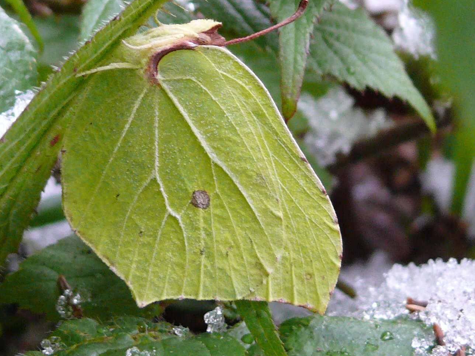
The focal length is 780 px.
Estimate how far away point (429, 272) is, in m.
0.093
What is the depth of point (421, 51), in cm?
11.5
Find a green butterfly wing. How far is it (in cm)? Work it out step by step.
Location: (196, 185)
Edge pixels: (83, 93), (329, 291)
Span in the image = √((329 - 83)² + (291 - 93)²) = 316 px
Real span ≈ 3.3 cm
Depth = focal length · real span / span in the image = 780 · 3.3 / 316 = 8.1 cm
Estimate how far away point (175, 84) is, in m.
0.081
